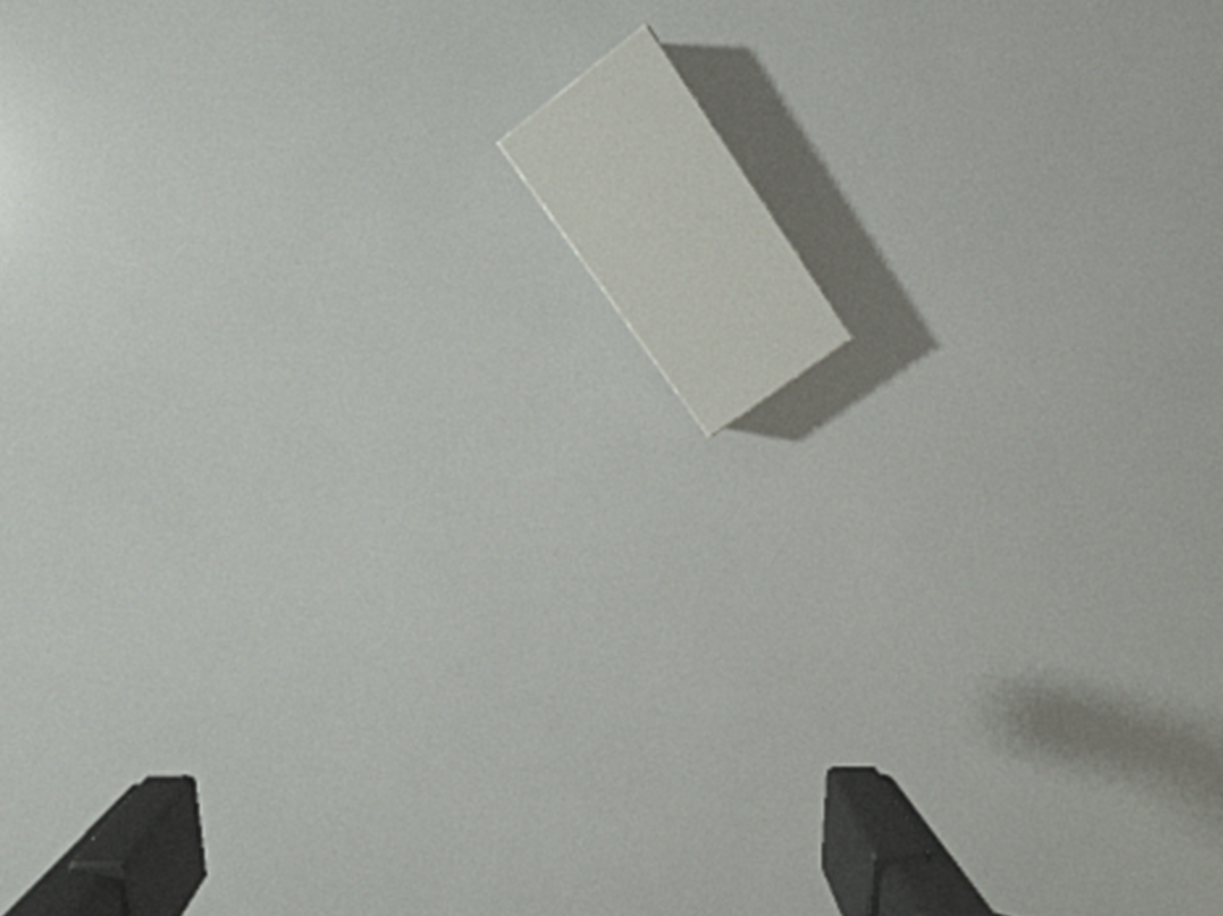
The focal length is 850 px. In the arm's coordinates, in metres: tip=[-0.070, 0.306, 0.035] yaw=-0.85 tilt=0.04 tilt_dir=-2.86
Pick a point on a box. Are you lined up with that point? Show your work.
Box: at (675, 232)
Going straight down, the gripper lands at: (551, 544)
Error right in the image ≈ 0.032 m
Error up in the image ≈ 0.085 m
Image right, in the arm's axes = (cos(yaw), sin(yaw)) = (cos(-0.85), sin(-0.85)) = (0.660, -0.751)
Image up, in the arm's axes = (-sin(yaw), cos(yaw)) = (0.751, 0.660)
Move = error right × image right + error up × image up = 0.032 × (0.660, -0.751) + 0.085 × (0.751, 0.660) = (0.085, 0.032) m
Goal = tip + move = (-0.070, 0.306) + (0.085, 0.032) = (0.015, 0.338) m
Distance to move = √(0.085² + 0.032²) = 0.091 m
Lined up (within 0.02 m)? 0.091 ≥ 0.02, so no
